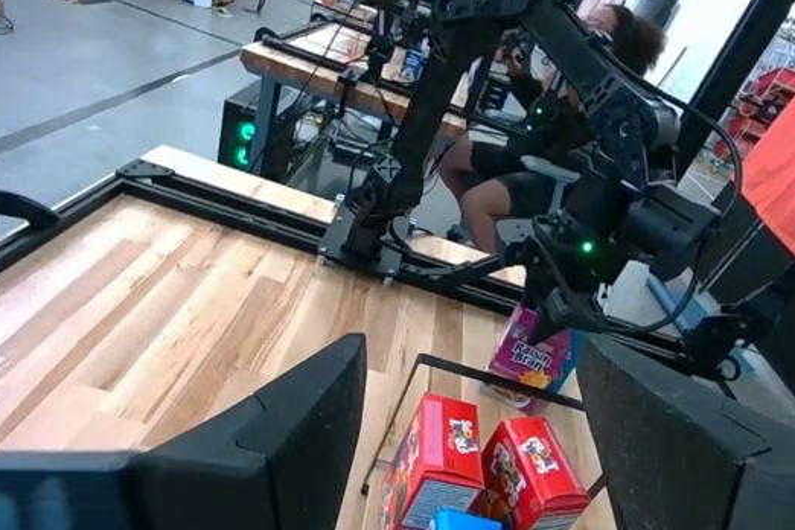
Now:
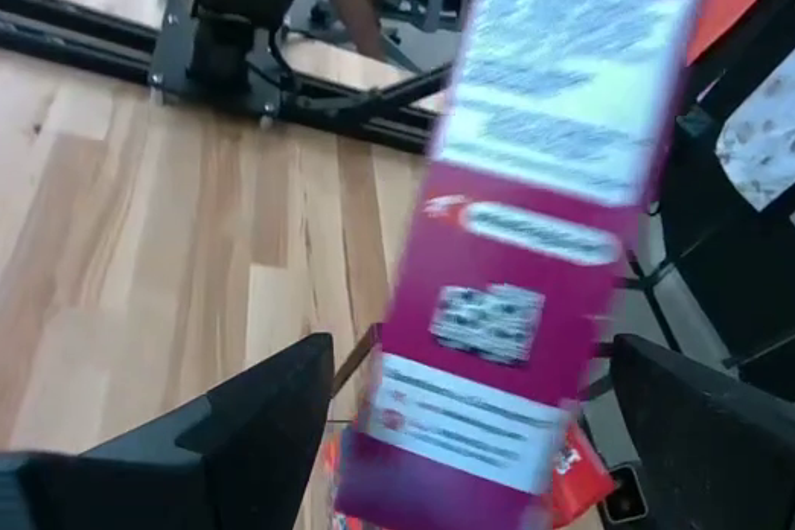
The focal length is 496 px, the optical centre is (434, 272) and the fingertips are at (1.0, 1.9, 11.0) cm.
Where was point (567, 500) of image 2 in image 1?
[544, 489]
